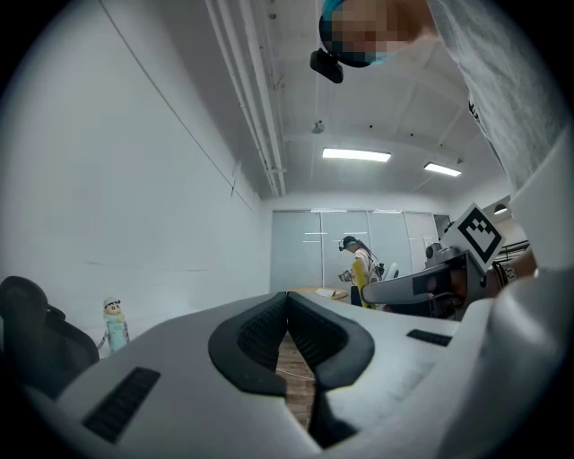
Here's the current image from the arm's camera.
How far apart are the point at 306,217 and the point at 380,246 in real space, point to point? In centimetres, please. About 179.6 centimetres.
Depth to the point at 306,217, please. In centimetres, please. About 301.1 centimetres.
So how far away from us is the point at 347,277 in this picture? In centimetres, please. About 200.1 centimetres.
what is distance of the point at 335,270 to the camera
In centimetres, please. About 262.5 centimetres.
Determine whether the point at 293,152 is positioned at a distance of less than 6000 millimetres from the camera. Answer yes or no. Yes.
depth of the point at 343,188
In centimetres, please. About 310.4 centimetres.
